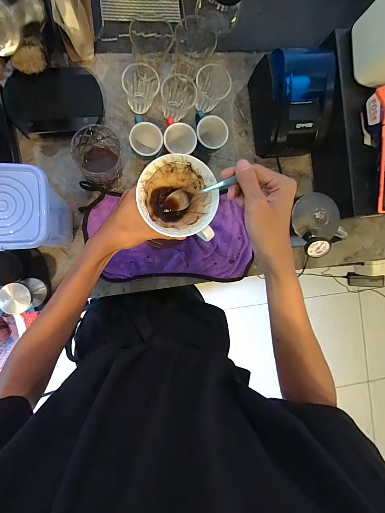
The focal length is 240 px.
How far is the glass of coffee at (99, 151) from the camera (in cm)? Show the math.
Edges: (102, 124), (102, 186)
Real span ≈ 11.8 cm
Span in the image = 186 − 124 = 62 px
Depth = focal length × real span ÷ span in the image = 240 × 11.8 ÷ 62 = 45.7 cm
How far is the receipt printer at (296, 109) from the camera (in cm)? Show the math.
Edges: (291, 49), (291, 156)
Real span ≈ 22.1 cm
Span in the image = 156 − 49 = 107 px
Depth = focal length × real span ÷ span in the image = 240 × 22.1 ÷ 107 = 49.6 cm
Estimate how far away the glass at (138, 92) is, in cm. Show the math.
Edges: (140, 62), (140, 115)
Real span ≈ 10.5 cm
Span in the image = 115 − 62 = 53 px
Depth = focal length × real span ÷ span in the image = 240 × 10.5 ÷ 53 = 47.5 cm
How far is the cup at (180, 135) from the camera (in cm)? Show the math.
Edges: (171, 117), (171, 153)
Real span ≈ 7.3 cm
Span in the image = 153 − 117 = 36 px
Depth = focal length × real span ÷ span in the image = 240 × 7.3 ÷ 36 = 48.7 cm
